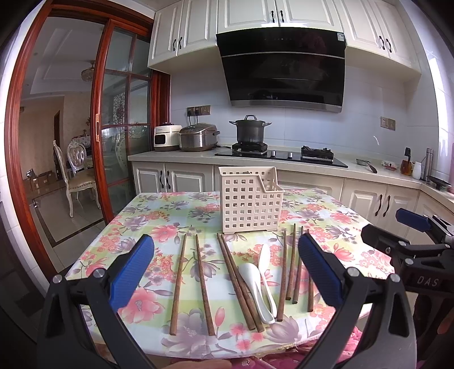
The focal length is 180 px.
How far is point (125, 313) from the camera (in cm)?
18.2
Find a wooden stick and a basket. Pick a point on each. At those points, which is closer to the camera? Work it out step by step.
Wooden stick: pixel (248, 317), depth ≈ 19.5 cm
Basket: pixel (251, 194), depth ≈ 38.6 cm
Comparison: 19.5 < 38.6
Answer: wooden stick
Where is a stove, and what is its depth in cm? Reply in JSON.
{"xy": [325, 158], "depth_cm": 97.1}
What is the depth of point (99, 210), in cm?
211.3
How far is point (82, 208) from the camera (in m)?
2.086
